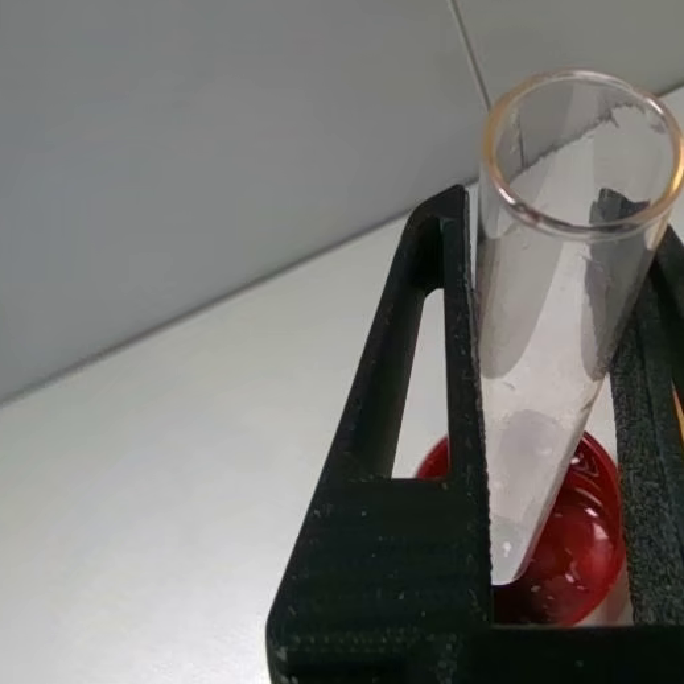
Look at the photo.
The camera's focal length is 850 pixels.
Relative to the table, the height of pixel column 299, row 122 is 100 mm.
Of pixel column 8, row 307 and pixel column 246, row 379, pixel column 246, row 379 is lower.
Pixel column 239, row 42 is 157 mm above the table.
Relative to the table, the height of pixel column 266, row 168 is 81 mm.
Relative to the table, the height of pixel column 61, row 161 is 142 mm.
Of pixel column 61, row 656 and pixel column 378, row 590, pixel column 378, row 590 is higher.
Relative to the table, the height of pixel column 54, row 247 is 96 mm.
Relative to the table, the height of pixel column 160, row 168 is 111 mm.
